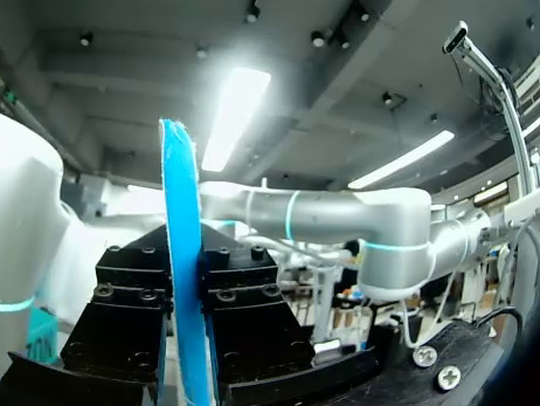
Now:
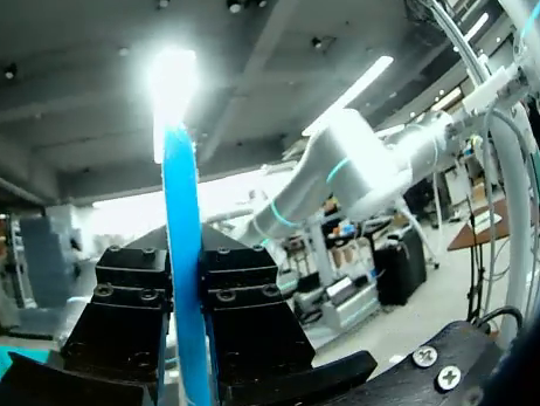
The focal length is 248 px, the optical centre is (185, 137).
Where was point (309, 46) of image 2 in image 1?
[379, 99]
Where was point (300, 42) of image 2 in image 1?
[372, 94]
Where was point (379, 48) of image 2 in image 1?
[443, 121]
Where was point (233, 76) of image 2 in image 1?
[299, 109]
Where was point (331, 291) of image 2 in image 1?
[316, 347]
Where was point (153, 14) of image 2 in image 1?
[239, 26]
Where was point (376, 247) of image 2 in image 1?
[377, 321]
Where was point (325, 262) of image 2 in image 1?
[324, 319]
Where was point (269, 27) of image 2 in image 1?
[346, 71]
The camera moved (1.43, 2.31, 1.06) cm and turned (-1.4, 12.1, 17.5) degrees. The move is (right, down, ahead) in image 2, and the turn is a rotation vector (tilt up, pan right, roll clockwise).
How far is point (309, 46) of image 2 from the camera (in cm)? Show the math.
Match in image 1: (379, 99)
Lens distortion: too large to triangulate
Depth by eye ≈ 272.6 cm
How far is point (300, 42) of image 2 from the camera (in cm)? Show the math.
Match in image 1: (372, 94)
Lens distortion: too large to triangulate
Depth by eye ≈ 265.0 cm
